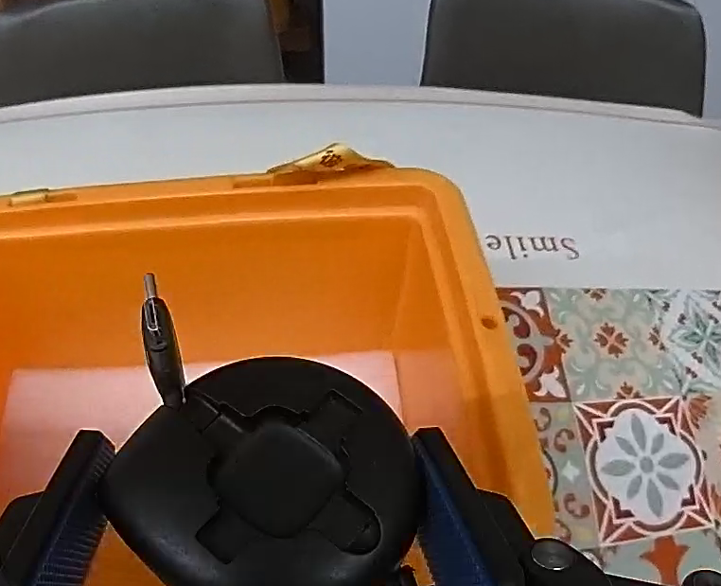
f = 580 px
<question>What's the spatial distance between the spot at [194, 159] and the tiled mat near [675, 396]?
[1] 18.0 inches
[2] 8.5 inches</question>
<answer>[1] 18.0 inches</answer>
<question>Estimate the real-world distance between the spot at [258, 381] and the spot at [249, 204].
[1] 7.0 inches
[2] 12.4 inches
[3] 21.8 inches</question>
<answer>[1] 7.0 inches</answer>
<question>Which is the more distant of the spot at [455, 9] and the spot at [678, 417]?
[1] the spot at [678, 417]
[2] the spot at [455, 9]</question>
<answer>[2] the spot at [455, 9]</answer>
<question>How far are the spot at [230, 399] and the spot at [491, 376] from each other?
[1] 4.9 inches
[2] 10.2 inches</question>
<answer>[1] 4.9 inches</answer>
<question>Determine the additional camera distance of the spot at [249, 204] over the spot at [230, 399].
[1] 62.5 inches
[2] 14.0 inches
[3] 29.6 inches
[4] 6.6 inches</question>
<answer>[4] 6.6 inches</answer>
<question>what depth is the tiled mat near [675, 396] at
[1] 4.8 inches
[2] 8.4 inches
[3] 14.7 inches
[4] 2.7 inches</question>
<answer>[3] 14.7 inches</answer>
